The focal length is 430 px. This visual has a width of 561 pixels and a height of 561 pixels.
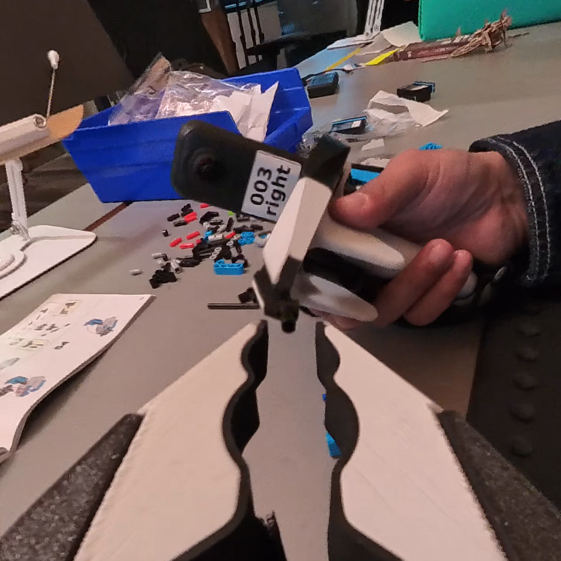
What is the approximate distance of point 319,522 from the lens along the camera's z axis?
0.19 metres

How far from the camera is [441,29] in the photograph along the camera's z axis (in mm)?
1312

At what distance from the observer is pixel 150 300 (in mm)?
414

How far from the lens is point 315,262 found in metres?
0.24

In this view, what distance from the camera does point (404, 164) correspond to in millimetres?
240

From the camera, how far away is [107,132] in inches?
24.26

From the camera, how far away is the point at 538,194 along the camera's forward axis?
251 millimetres

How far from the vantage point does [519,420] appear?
195mm

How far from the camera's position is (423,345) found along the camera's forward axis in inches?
11.20
